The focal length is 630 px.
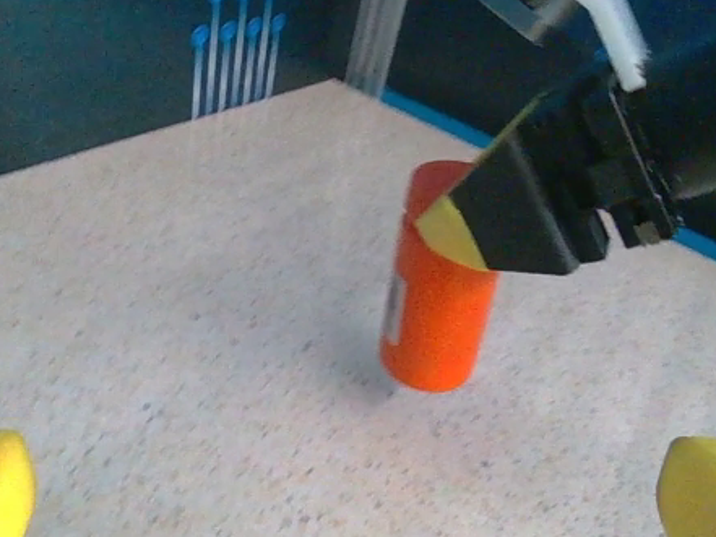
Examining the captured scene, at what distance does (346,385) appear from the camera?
0.39 m

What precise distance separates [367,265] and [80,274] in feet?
0.69

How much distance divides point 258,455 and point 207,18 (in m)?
0.42

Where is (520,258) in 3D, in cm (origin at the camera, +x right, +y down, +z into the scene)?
(6.3, -0.4, 24.9)

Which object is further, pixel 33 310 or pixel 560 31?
pixel 560 31

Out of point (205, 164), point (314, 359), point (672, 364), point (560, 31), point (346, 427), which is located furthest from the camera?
point (560, 31)

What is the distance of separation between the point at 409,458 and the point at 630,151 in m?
0.21

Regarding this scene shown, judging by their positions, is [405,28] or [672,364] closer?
[672,364]

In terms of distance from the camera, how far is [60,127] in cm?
50.9

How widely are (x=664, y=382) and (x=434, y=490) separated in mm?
215

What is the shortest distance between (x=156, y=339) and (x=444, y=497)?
0.19 m

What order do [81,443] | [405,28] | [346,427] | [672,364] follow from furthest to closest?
[405,28] → [672,364] → [346,427] → [81,443]

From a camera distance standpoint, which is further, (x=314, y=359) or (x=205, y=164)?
(x=205, y=164)

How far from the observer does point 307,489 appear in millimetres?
329

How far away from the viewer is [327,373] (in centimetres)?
39.6

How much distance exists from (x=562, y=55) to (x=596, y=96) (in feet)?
1.74

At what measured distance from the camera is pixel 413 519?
32.8 cm

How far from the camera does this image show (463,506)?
13.44 inches

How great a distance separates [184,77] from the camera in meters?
0.59

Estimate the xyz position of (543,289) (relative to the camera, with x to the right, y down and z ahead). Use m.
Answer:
(0.150, 0.017, 0.522)

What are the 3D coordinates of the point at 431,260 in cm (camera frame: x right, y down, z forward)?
(3.4, -0.4, 29.7)

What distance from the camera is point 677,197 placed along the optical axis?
24.3 centimetres

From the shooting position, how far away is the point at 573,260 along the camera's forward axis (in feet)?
0.79
